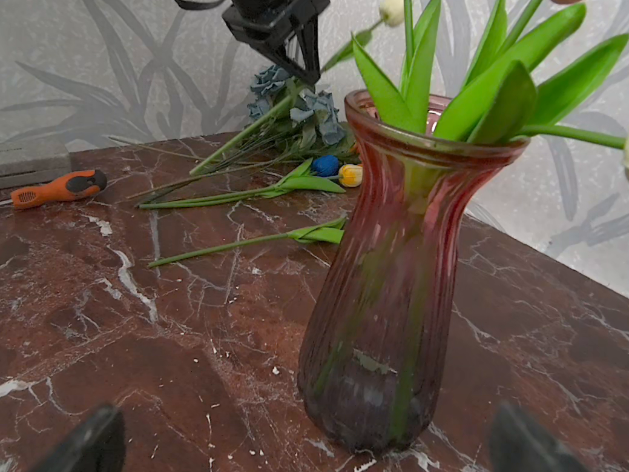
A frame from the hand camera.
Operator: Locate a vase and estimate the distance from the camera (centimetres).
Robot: (384, 264), 23.2 centimeters
